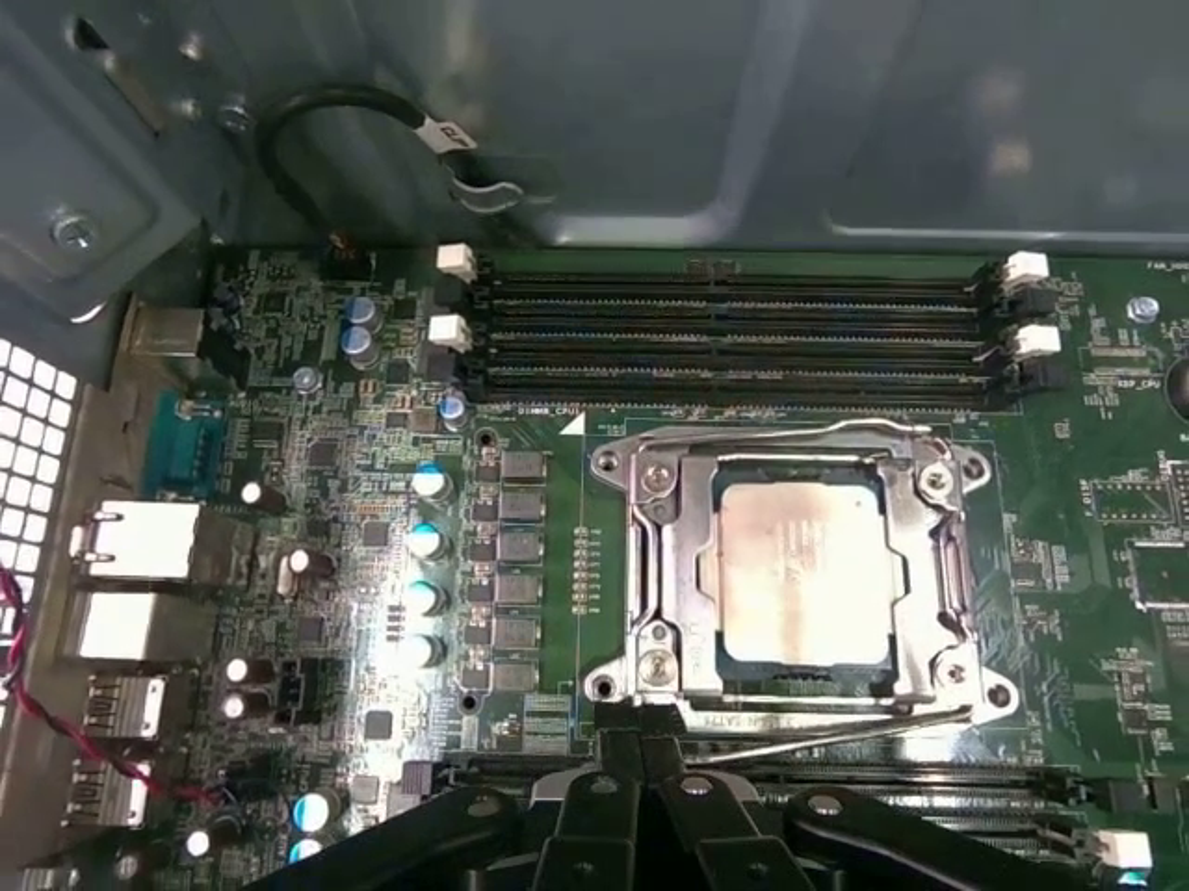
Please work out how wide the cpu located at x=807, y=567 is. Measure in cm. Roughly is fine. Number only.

4

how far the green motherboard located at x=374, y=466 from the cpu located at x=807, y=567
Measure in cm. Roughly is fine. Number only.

11

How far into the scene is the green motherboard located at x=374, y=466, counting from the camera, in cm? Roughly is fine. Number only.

19

